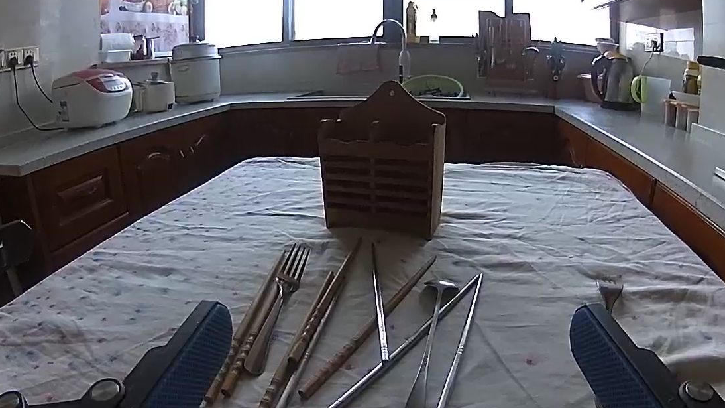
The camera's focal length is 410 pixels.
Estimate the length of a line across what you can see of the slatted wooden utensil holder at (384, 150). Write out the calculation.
Physical span ≈ 17.5 cm
Opposite edges: (377, 229), (384, 83)
Span in pixels = √((384 − 377)² + (229 − 83)²) = 146 px
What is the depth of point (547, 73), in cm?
179.0
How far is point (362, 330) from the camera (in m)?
0.289
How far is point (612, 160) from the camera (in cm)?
83.6
